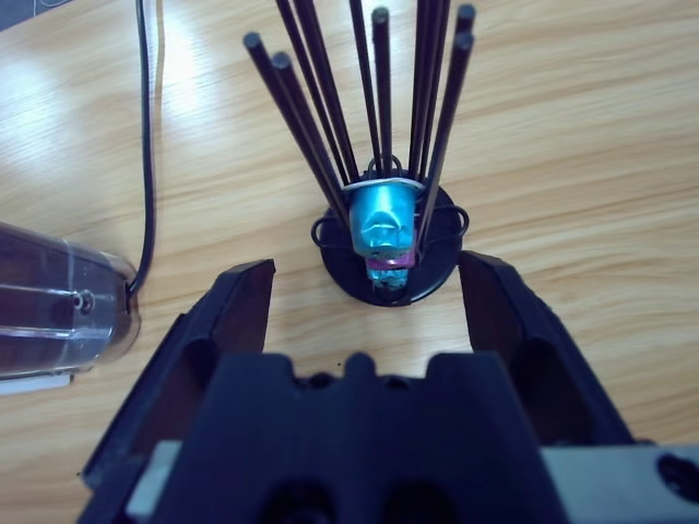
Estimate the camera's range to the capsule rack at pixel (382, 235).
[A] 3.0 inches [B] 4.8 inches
B
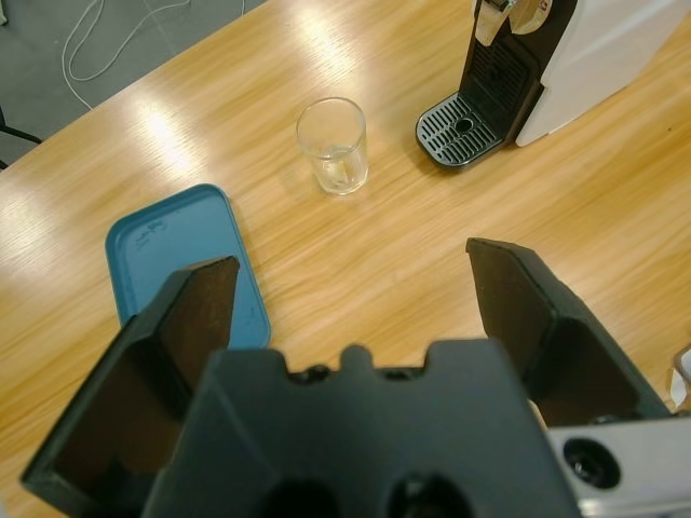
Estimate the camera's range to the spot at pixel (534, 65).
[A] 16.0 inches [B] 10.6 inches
B
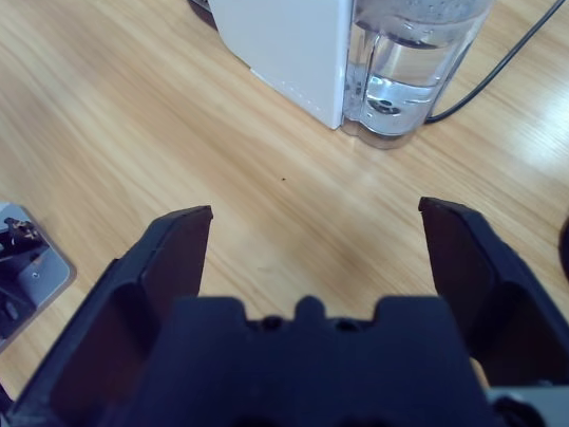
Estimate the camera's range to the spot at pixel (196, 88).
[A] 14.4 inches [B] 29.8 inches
A
